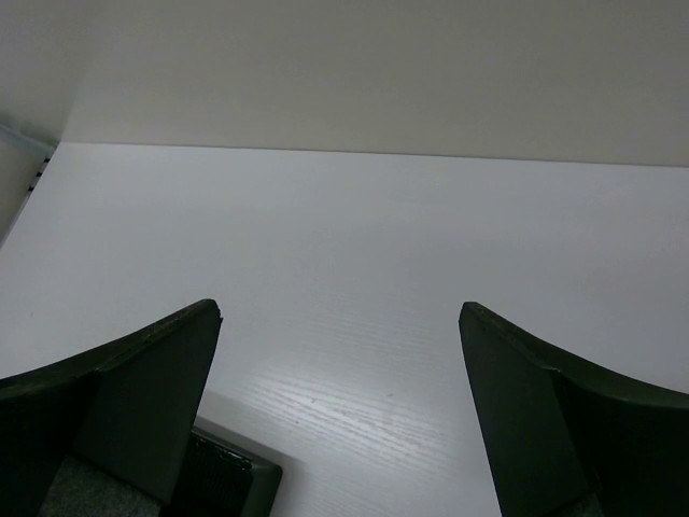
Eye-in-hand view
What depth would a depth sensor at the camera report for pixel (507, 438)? It's roughly 103 millimetres from the lens.
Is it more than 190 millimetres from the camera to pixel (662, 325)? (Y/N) Y
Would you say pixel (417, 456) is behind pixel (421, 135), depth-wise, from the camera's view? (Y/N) N
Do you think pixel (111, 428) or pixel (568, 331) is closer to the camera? Closer: pixel (111, 428)
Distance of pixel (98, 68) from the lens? The depth is 454 millimetres.
